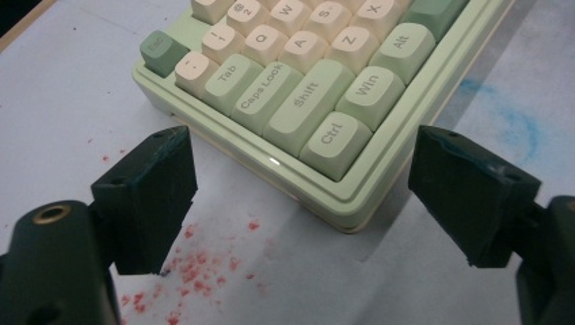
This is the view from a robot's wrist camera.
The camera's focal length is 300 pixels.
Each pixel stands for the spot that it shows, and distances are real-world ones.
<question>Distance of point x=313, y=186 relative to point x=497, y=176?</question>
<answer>Approximately 55 mm.</answer>
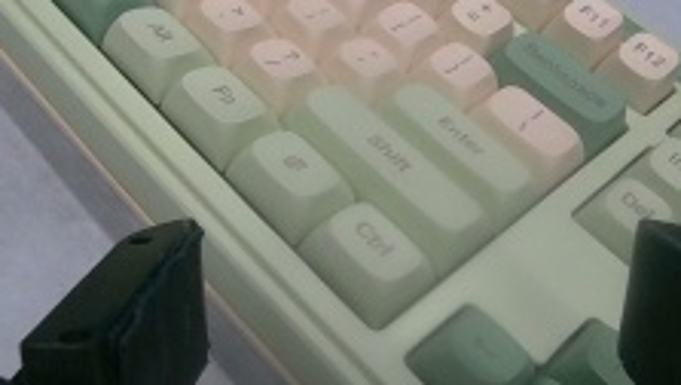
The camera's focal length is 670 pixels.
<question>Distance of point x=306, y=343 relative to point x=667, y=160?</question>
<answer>Approximately 98 mm.</answer>
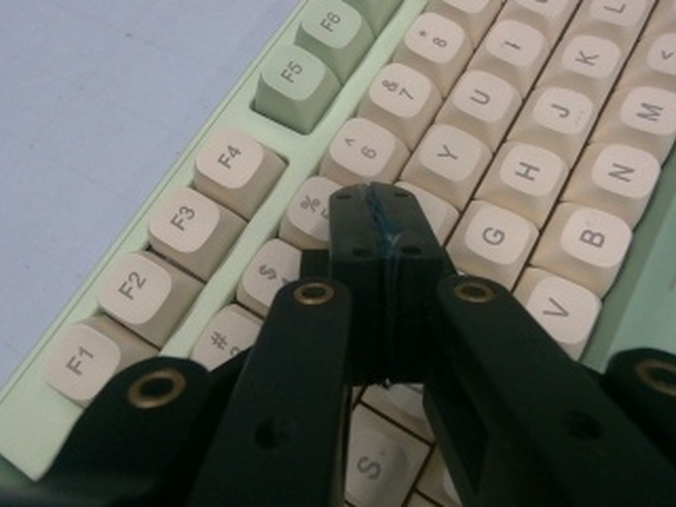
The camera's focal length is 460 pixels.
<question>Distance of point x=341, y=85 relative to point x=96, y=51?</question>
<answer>Approximately 124 mm.</answer>
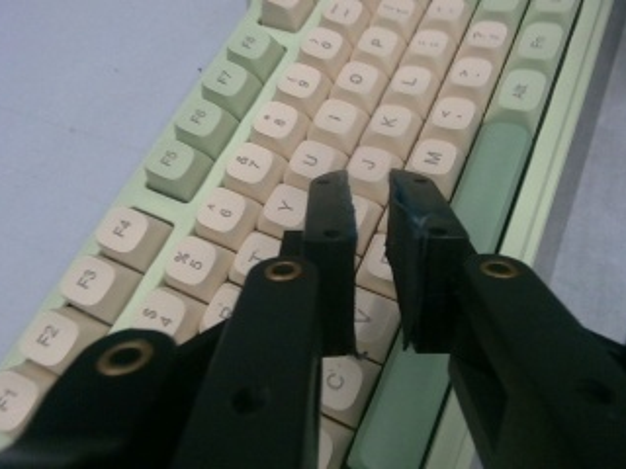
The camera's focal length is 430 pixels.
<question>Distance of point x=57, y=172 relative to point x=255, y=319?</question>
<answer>Approximately 196 mm.</answer>
